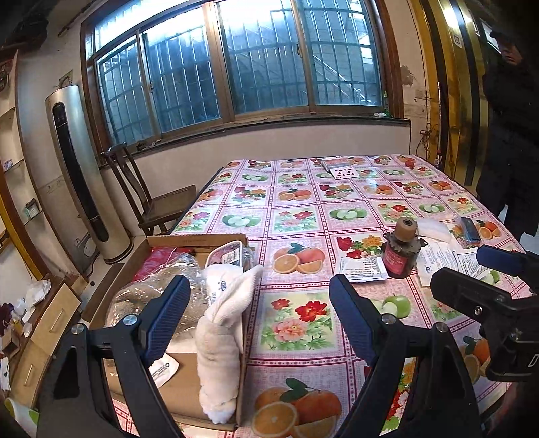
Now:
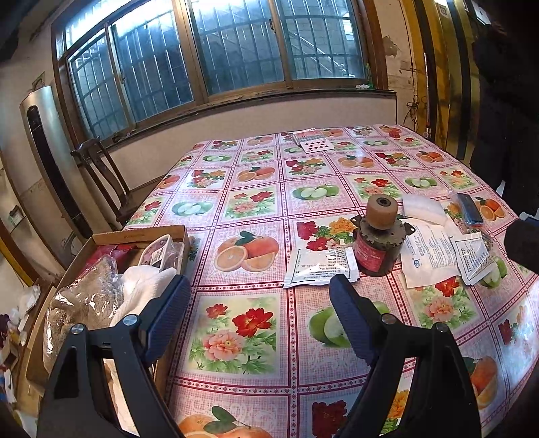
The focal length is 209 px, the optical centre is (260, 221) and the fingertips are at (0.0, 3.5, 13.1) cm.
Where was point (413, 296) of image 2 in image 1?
[426, 292]
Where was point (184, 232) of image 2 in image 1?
[246, 240]
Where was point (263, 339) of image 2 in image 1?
[322, 322]
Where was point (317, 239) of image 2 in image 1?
[353, 250]
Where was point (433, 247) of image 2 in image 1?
[440, 258]
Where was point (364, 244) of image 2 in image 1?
[392, 253]
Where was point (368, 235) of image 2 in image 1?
[395, 246]
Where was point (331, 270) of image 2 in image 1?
[368, 272]
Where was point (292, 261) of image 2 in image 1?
[337, 266]
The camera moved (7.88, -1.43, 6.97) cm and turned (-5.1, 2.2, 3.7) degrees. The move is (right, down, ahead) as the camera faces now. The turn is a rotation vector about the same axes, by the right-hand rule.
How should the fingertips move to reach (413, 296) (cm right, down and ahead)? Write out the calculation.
Same point in image 1: (426, 292)
Lens distortion: too large to triangulate
Depth ≈ 18.6 cm
Right of the camera ≈ 18.2 cm
Down from the camera ≈ 8.9 cm
From the fingertips = (right, down, depth) - fingertips = (18.2, 8.9, 18.6) - (0.0, 3.5, 13.1) = (18.2, 5.4, 5.5) cm
Would the fingertips close on that exact spot? no
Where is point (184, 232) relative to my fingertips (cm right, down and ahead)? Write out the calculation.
Same point in image 1: (246, 240)
Lens distortion: too large to triangulate
Depth ≈ 30.8 cm
Right of the camera ≈ -11.8 cm
Down from the camera ≈ 1.7 cm
From the fingertips = (right, down, depth) - fingertips = (-11.8, 1.7, 30.8) - (0.0, 3.5, 13.1) = (-11.8, -1.8, 17.7) cm
Would the fingertips close on that exact spot? no
